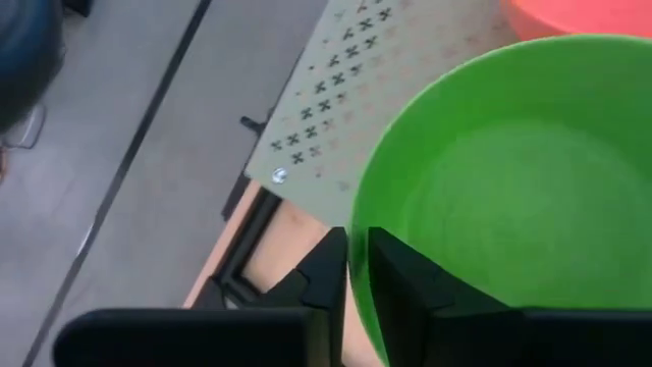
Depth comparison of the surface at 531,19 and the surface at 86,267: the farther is the surface at 86,267.
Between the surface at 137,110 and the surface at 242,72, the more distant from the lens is the surface at 137,110.
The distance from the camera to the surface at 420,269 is 0.075 metres.
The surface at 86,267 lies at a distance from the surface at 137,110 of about 0.893 metres.
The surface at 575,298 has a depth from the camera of 0.118 metres.
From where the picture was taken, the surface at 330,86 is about 0.181 metres away.
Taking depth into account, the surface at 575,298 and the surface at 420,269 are 0.084 metres apart.
